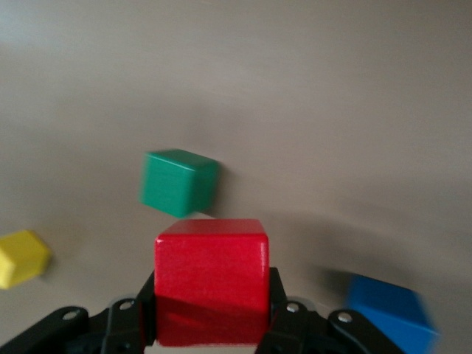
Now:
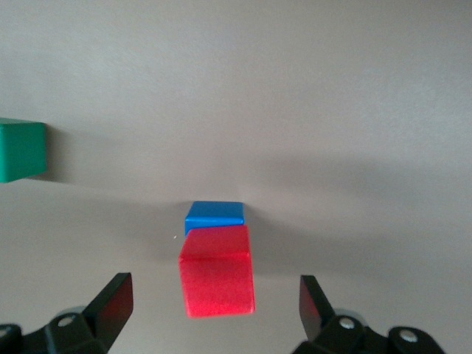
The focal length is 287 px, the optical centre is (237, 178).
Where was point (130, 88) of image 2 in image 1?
[320, 140]
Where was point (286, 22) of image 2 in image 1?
out of view
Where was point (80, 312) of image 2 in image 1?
on the gripper
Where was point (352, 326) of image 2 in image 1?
on the gripper
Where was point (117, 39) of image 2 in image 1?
[318, 88]
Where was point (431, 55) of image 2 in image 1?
out of view
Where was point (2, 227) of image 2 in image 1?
hidden
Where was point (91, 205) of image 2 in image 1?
hidden
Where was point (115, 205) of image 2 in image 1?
[274, 256]
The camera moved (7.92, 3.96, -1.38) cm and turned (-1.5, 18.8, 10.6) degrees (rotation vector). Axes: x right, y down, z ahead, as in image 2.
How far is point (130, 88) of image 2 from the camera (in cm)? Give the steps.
Match in image 1: (320, 140)
Lens distortion: small
Corrected for the turn = (320, 140) rotated by (1.5, -18.8, -10.6) degrees = (216, 128)
Parallax in x = 216 - 130 = 86 px
Pixels from centre = 216 - 237 = -21 px
Depth = (focal length * move right - pixels from centre * move ahead) / parallax = (287 * 7.92 - (-21) * (-1.38)) / 86 = (2273.04 - 28.98) / 86 = 2244.06 / 86 = 26.1 cm
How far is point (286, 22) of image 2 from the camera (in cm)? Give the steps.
Match in image 1: out of view, so can't triangulate
Depth: about 24.2 cm
